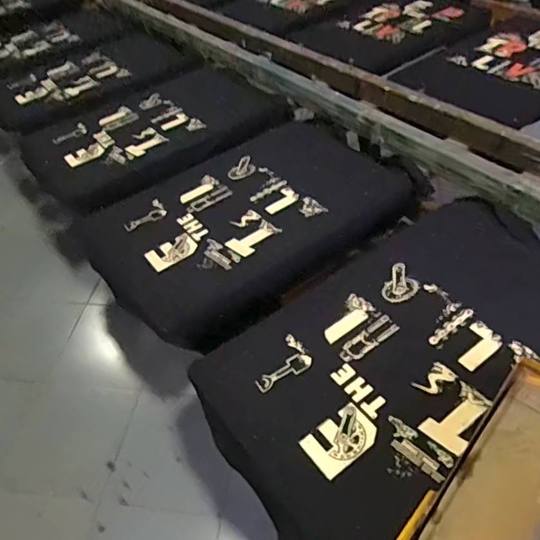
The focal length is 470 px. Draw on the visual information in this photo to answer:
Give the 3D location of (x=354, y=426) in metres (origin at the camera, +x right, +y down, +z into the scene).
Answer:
(0.115, 0.212, 0.635)

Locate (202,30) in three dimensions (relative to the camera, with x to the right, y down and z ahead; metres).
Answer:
(-0.223, -0.785, 1.539)

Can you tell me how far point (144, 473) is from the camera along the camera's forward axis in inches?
54.68

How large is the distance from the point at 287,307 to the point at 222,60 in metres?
0.911

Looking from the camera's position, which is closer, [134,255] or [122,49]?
[134,255]

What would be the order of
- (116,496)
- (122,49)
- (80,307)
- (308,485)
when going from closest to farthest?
(308,485), (116,496), (122,49), (80,307)

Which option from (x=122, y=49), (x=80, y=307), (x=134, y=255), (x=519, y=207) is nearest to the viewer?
(x=519, y=207)

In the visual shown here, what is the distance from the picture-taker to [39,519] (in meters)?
1.508

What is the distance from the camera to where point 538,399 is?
0.566 meters

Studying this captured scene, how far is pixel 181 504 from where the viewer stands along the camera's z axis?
4.431 ft

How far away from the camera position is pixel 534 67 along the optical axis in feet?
3.963

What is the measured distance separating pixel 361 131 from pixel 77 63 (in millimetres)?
1074

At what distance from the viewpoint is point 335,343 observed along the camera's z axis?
0.729 m

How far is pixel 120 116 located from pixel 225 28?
0.519 metres

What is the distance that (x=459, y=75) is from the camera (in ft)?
4.127

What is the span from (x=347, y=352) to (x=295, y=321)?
0.328 feet

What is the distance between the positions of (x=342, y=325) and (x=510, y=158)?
0.565m

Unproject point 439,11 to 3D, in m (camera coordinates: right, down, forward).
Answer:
(0.538, -0.818, 1.488)

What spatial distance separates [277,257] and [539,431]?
500mm

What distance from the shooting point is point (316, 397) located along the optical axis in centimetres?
67.3

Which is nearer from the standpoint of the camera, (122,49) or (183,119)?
(183,119)

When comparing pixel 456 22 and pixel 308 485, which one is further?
pixel 456 22

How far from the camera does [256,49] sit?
141.8cm
